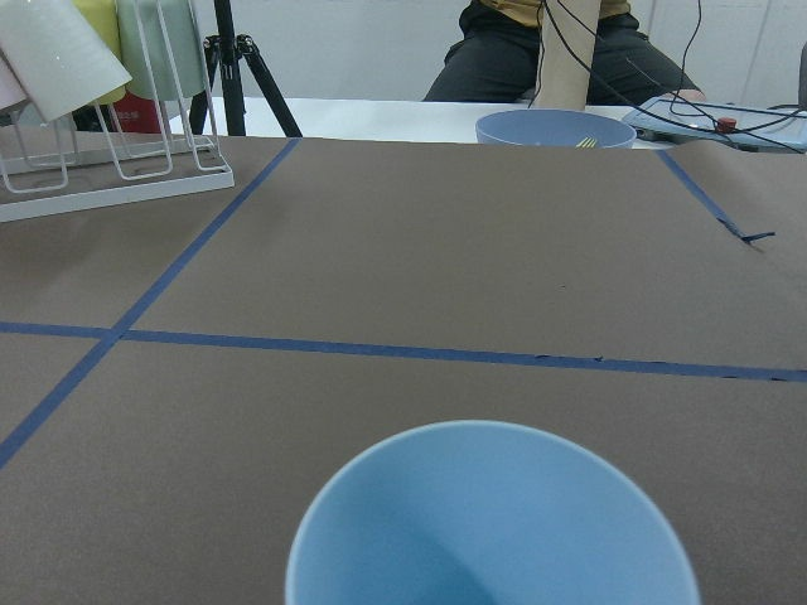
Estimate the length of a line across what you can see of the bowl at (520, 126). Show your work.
True size ≈ 19.9 cm
Opposite edges: (475, 125), (634, 129)
Size in pixels = √((634 − 475)² + (129 − 125)²) = 159 px
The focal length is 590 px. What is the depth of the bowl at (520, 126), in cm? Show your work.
Distance from the camera = focal length × true size / size in pixels = 590 × 19.9 / 159 = 73.8 cm
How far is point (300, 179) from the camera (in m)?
0.556
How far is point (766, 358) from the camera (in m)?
0.317
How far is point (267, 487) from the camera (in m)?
0.242
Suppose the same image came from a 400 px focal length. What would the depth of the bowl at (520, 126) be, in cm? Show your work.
Distance from the camera = focal length × true size / size in pixels = 400 × 19.9 / 159 = 50.1 cm
